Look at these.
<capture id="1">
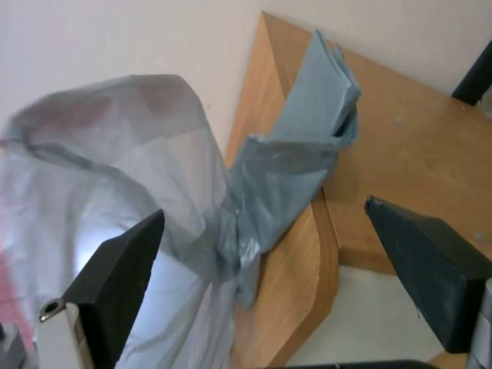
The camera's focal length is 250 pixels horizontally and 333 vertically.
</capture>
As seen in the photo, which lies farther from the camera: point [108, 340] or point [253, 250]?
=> Point [253, 250].
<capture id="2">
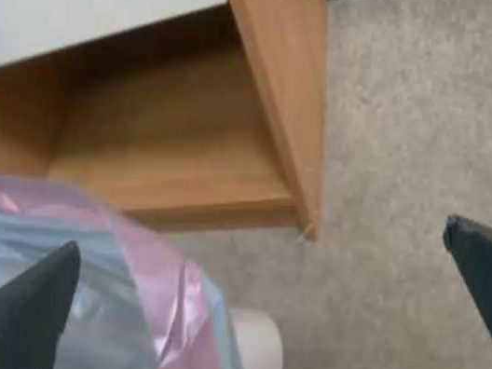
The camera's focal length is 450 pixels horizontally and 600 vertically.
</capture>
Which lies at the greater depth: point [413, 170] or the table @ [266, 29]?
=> Point [413, 170].
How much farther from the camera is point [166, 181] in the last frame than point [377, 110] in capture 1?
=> 0.268 m.
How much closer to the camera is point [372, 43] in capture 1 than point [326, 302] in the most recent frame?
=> 0.108 m.
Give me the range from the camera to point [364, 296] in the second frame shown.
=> Roughly 0.504 m.
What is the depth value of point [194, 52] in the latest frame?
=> Roughly 0.653 m.
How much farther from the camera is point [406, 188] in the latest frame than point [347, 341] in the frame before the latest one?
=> 0.341 m.
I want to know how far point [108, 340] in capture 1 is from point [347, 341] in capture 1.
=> Roughly 0.188 m.
